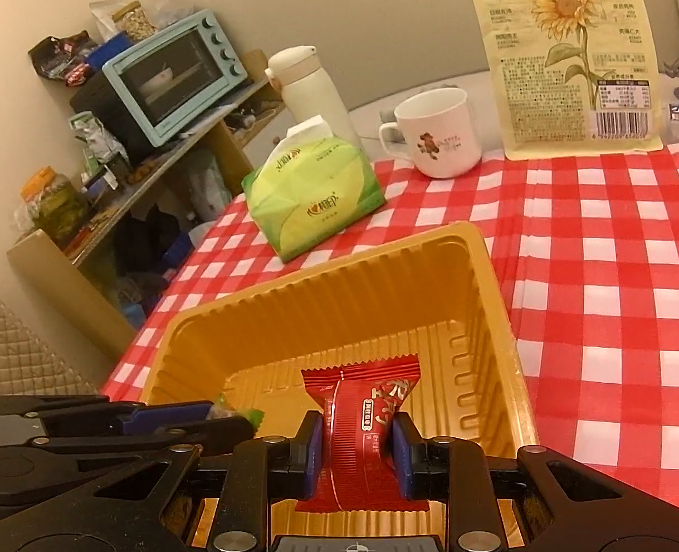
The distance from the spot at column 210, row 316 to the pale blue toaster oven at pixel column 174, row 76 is one thousand forty-two millimetres.
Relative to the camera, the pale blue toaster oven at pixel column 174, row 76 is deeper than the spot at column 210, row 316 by seven hundred thirty-one millimetres.
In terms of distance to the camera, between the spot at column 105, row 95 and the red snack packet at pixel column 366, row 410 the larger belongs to the spot at column 105, row 95.
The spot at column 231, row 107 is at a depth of one thousand one hundred eighteen millimetres.
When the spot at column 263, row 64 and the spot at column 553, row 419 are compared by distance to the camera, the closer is the spot at column 553, row 419.
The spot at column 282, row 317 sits three hundred thirty millimetres from the camera.
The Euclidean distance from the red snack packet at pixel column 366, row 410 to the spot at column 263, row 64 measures one thousand three hundred sixty-four millimetres.
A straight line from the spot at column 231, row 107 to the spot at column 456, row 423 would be one thousand one hundred twenty-three millimetres long.
